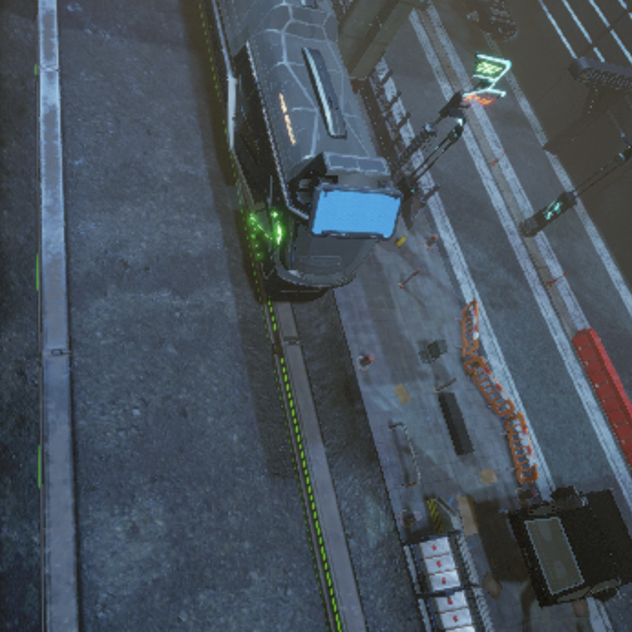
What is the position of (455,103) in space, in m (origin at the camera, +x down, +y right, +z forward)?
(-6.70, 4.30, 17.98)

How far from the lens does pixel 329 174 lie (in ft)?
46.6

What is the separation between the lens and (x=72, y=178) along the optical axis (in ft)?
57.4

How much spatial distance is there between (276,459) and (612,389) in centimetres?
1255

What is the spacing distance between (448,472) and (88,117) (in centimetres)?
1607

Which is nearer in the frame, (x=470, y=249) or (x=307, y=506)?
(x=307, y=506)

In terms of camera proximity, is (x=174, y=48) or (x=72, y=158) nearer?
(x=72, y=158)

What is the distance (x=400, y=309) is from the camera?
65.0ft

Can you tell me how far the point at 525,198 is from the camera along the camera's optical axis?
25.9 m

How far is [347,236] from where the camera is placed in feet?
48.9

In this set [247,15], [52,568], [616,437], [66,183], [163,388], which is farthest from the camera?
[616,437]

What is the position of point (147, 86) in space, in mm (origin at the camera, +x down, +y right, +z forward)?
(-8554, -6309, 20469)

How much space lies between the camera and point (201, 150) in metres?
20.3

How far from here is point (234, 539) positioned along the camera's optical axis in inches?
607

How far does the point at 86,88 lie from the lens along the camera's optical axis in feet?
63.0

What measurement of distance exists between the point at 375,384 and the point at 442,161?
1125cm

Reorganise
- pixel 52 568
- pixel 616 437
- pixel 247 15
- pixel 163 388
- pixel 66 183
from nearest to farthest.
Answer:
pixel 52 568
pixel 163 388
pixel 66 183
pixel 247 15
pixel 616 437

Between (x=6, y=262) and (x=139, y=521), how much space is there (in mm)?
7586

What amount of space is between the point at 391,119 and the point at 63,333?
636 inches

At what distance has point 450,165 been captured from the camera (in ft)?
80.7

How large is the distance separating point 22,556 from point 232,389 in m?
6.53

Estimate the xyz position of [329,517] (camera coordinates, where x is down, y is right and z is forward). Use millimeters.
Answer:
(5168, 275, 16053)

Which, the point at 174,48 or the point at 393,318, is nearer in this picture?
the point at 393,318
